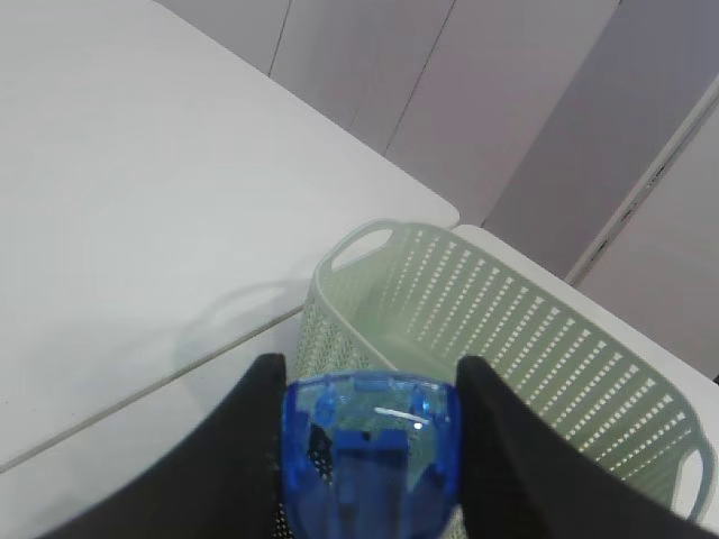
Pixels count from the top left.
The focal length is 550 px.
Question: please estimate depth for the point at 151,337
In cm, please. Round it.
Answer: About 34 cm.

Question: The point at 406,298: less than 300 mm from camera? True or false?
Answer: False.

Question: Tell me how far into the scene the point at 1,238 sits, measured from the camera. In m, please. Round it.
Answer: Estimated at 0.35 m.

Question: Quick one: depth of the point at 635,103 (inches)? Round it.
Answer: Maybe 50 in.

